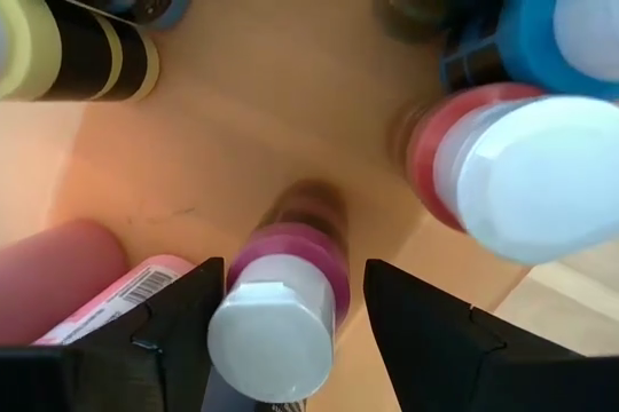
[INFO] sideways move to the pink bottle near (x=16, y=291): left by 10 cm
[INFO] claw tip to the white cap near (x=273, y=326) distance: 4 cm
[INFO] Own-frame vertical gripper shift toward the pink bottle near (x=16, y=291): down
[INFO] the pink bottle near (x=16, y=291) ahead of fingertips along the approach axis: 2 cm
